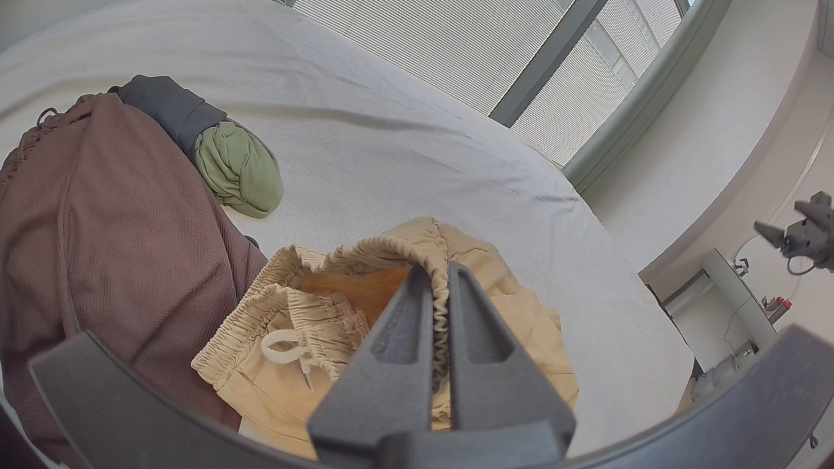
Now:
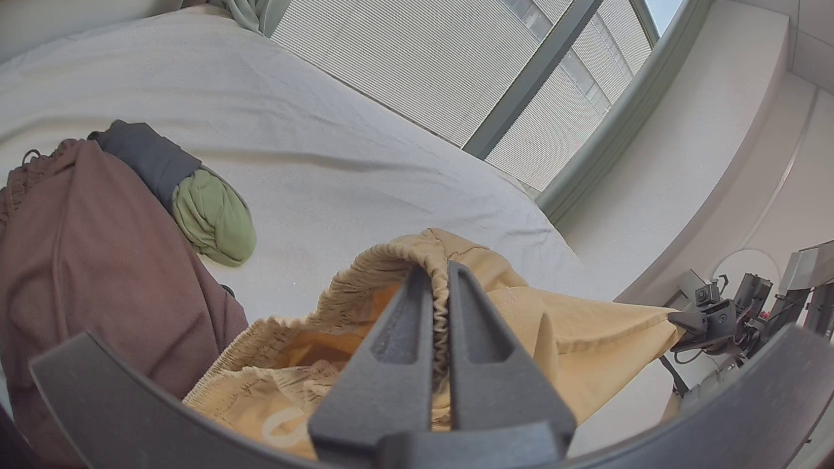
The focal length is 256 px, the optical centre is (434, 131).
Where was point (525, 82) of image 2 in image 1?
[553, 47]
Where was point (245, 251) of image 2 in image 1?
[271, 201]
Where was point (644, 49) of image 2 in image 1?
[673, 19]
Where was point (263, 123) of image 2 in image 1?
[289, 82]
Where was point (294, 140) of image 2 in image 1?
[321, 98]
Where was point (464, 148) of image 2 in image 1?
[489, 115]
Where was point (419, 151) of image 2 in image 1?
[446, 115]
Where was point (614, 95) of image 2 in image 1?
[641, 68]
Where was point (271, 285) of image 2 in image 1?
[298, 238]
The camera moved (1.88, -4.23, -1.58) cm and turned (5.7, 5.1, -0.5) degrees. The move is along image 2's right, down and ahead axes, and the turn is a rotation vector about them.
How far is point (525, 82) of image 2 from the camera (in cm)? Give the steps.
Match in image 1: (553, 47)
Lens distortion: too large to triangulate
Depth by eye ≈ 147.2 cm
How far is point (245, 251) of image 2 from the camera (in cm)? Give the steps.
Match in image 1: (271, 201)
Lens distortion: too large to triangulate
Depth by eye ≈ 25.5 cm
